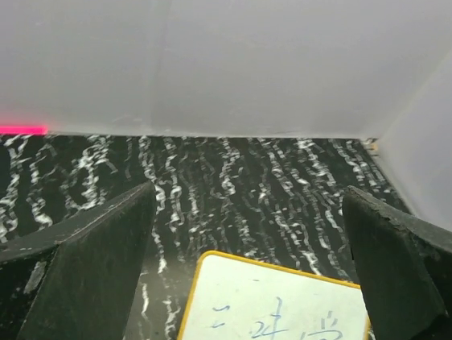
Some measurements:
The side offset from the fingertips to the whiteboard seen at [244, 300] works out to 1.0 cm left.
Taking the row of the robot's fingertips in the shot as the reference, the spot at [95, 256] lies below it.
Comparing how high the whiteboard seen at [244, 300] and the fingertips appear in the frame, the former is lower.
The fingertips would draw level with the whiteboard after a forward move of 5.6 cm.
